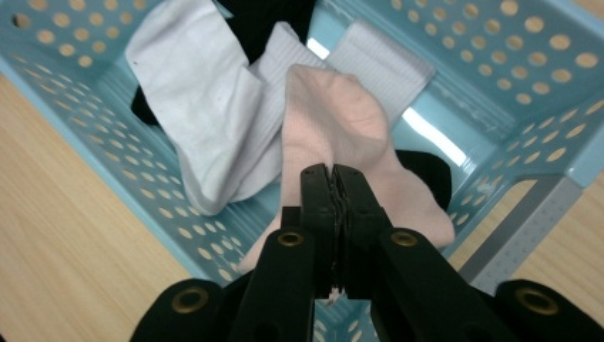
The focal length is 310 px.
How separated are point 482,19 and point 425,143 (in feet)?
0.269

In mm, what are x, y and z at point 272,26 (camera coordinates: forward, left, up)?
(222, 21, 104)

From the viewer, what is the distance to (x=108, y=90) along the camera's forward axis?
248 mm

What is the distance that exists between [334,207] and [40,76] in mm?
206

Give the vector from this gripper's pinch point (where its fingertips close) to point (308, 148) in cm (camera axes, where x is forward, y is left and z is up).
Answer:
(1.2, 0.6, 1.5)

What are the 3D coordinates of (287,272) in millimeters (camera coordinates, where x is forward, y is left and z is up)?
(60, 3, -20)

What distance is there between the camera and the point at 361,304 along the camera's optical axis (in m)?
0.206

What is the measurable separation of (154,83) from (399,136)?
186 millimetres

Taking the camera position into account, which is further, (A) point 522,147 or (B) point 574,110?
(A) point 522,147

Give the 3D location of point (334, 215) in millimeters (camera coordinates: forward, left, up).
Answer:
(79, -8, -11)

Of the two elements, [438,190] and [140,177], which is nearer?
[140,177]

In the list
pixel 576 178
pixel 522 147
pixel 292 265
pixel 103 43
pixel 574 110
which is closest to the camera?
pixel 292 265

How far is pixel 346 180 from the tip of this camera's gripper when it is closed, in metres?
0.018

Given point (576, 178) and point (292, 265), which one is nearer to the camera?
point (292, 265)

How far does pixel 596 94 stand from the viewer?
154mm

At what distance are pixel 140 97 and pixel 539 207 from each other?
0.832 feet

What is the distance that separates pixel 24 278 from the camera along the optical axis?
0.237 m

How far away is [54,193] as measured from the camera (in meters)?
0.243

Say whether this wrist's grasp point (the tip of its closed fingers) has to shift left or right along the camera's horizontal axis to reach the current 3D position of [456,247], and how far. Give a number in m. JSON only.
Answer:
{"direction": "right", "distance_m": 0.074}

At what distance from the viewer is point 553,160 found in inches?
5.73

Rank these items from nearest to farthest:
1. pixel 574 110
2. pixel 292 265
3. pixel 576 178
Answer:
pixel 292 265 → pixel 576 178 → pixel 574 110

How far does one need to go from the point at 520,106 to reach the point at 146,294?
29.2cm

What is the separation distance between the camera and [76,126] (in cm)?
16.6

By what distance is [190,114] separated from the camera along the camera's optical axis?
0.214 m

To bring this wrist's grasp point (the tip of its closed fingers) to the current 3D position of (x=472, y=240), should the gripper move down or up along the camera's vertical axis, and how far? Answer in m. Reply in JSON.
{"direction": "down", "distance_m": 0.030}

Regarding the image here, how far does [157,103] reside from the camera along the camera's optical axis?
0.731 feet

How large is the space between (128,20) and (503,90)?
274 mm
